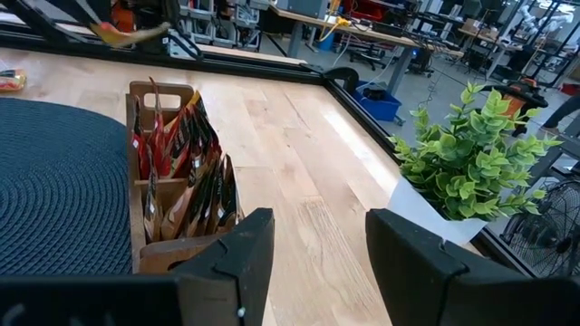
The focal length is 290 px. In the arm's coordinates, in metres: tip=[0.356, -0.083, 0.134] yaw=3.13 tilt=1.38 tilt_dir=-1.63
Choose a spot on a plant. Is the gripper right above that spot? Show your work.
Plant: at (462, 164)
Going straight down, the gripper lands: below the image
Gap right in the image ≈ 0.134 m
Gap up in the image ≈ 0.115 m
Image right, in the arm's axes = (cos(yaw), sin(yaw)) = (cos(3.13), sin(3.13)) = (-1.000, 0.012)
Image up, in the arm's axes = (-sin(yaw), cos(yaw)) = (-0.012, -1.000)
Move = gap right * image right + gap up * image up = 0.134 * (-1.000, 0.012) + 0.115 * (-0.012, -1.000) = (-0.135, -0.113) m
New position = tip + move = (0.356, -0.083) + (-0.135, -0.113) = (0.221, -0.196) m
Length of the move = sqrt((-0.135)^2 + (-0.113)^2) = 0.176 m
Lined up (within 0.02 m)? 0.176 >= 0.02, so no
